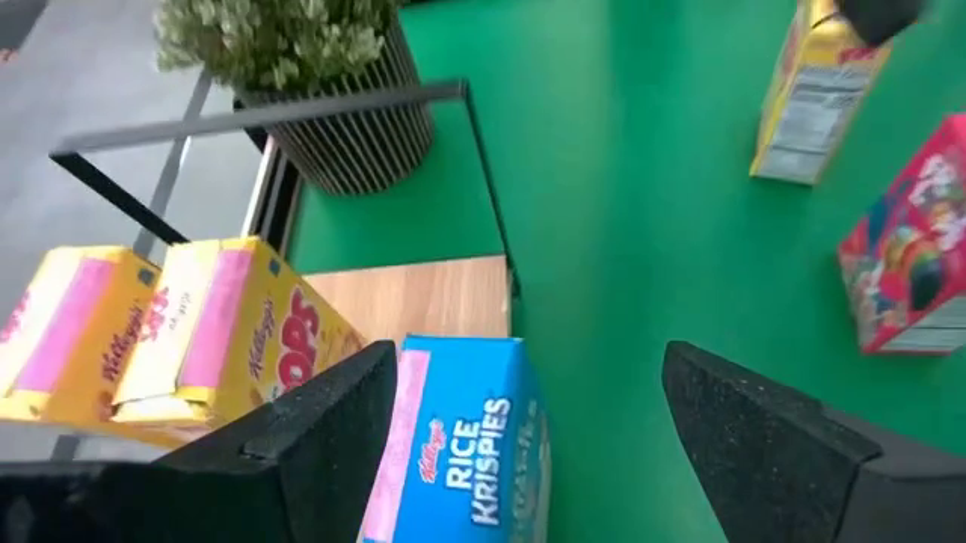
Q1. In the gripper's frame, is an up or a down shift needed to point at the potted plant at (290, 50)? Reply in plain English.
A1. For pointing at the potted plant at (290, 50), the required vertical shift in gripper coordinates is up.

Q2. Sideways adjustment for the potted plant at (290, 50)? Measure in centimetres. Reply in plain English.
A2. For the fingers to line up with the potted plant at (290, 50), the hand should shift 12.9 cm to the left.

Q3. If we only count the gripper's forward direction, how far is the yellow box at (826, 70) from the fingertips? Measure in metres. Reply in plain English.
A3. The forward offset of the yellow box at (826, 70) from the gripper's fingertips along the gripper's axis is 0.195 m.

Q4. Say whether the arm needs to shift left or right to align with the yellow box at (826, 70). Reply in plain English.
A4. With the gripper as reference, the yellow box at (826, 70) sits to the right.

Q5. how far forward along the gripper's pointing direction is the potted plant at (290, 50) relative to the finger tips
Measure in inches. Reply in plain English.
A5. Moving straight along its axis, the tool tip reaches the level of the potted plant at (290, 50) after 8.8 in.

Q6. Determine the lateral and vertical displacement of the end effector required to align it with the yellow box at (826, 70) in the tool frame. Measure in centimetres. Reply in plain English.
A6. In the end effector's frame, pointing the fingers straight at the yellow box at (826, 70) calls for a shift of 17.7 cm to the right and 7.1 cm up.

